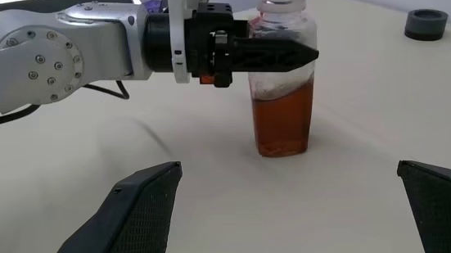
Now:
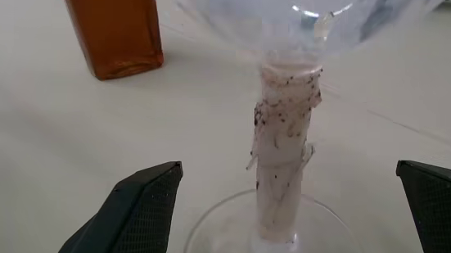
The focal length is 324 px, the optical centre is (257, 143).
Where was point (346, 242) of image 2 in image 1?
[417, 248]
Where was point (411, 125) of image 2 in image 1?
out of view
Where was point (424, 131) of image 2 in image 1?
out of view
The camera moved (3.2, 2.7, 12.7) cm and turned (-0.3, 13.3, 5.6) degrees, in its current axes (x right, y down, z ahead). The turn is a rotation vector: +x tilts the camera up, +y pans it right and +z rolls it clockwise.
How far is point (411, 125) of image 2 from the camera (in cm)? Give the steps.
Same point in image 1: out of view, so can't triangulate
Depth by eye: about 20.2 cm
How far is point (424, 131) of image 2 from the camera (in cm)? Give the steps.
Same point in image 1: out of view, so can't triangulate
Depth by eye: about 19.7 cm
